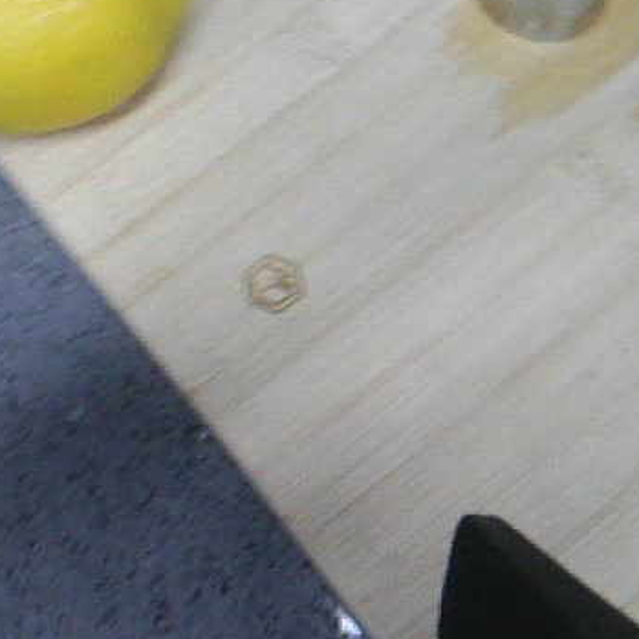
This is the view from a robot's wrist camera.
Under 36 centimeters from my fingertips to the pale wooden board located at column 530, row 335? yes
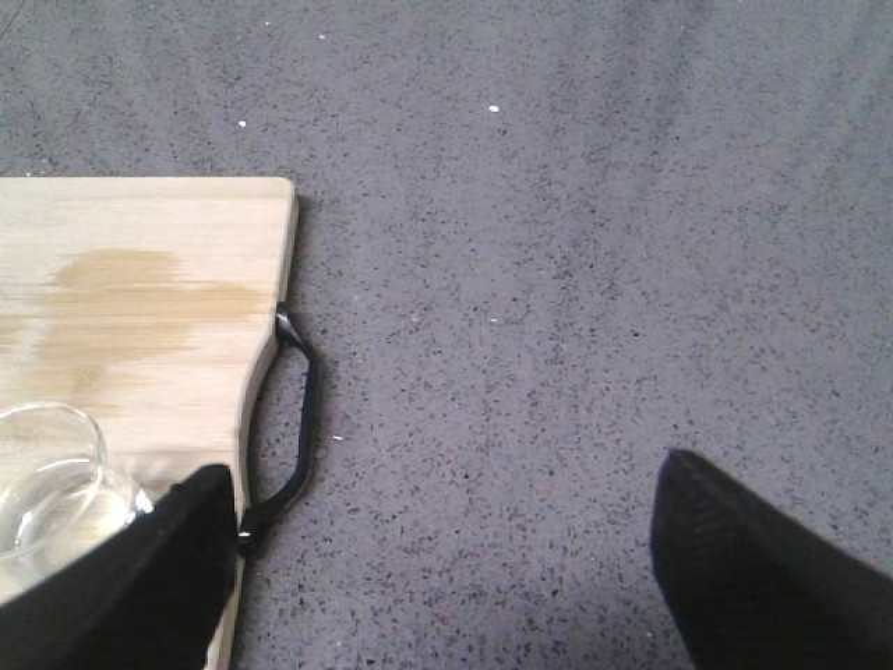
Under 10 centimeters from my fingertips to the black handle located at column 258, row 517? no
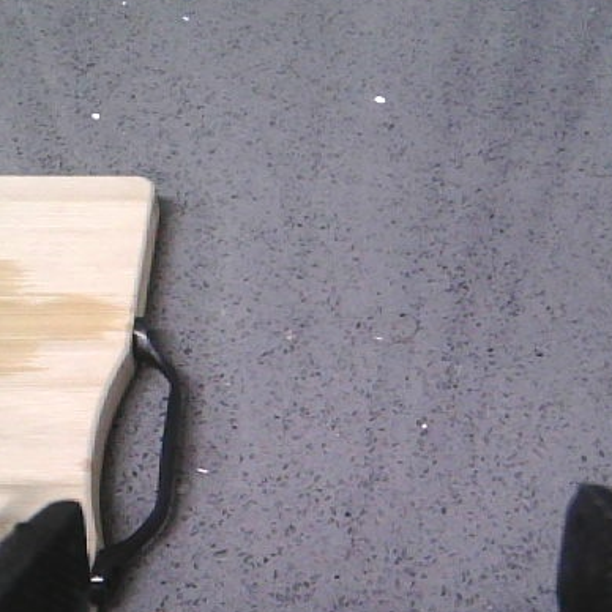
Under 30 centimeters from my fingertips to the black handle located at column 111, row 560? yes
